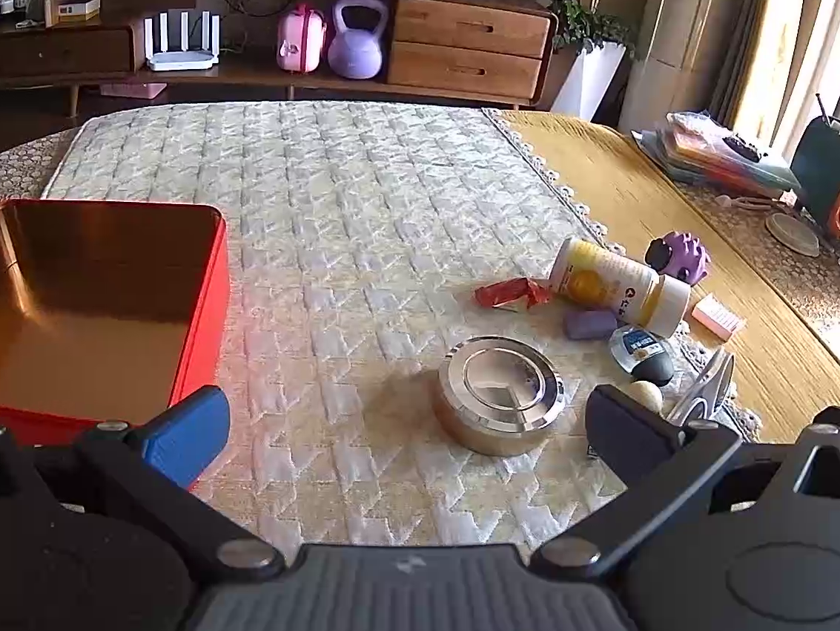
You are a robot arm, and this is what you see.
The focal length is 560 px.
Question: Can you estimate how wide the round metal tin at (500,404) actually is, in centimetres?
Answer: 7.4 cm or so.

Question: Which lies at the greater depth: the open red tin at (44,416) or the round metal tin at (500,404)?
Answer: Probably the round metal tin.

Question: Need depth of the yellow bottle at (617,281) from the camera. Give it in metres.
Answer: 0.389 m.

